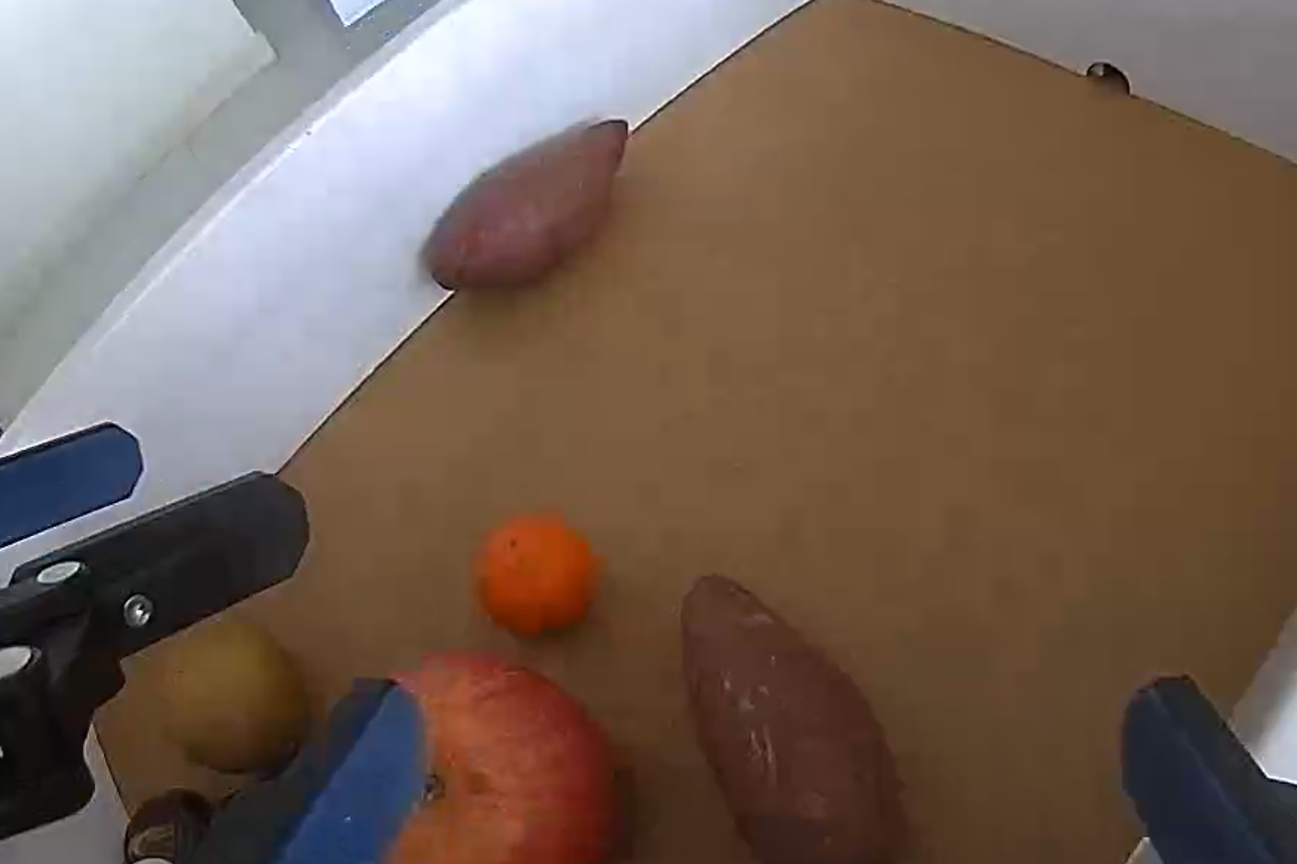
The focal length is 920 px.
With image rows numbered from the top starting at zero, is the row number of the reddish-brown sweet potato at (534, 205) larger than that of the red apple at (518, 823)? No
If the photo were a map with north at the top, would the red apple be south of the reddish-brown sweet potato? Yes
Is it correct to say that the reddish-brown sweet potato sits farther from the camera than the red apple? Yes
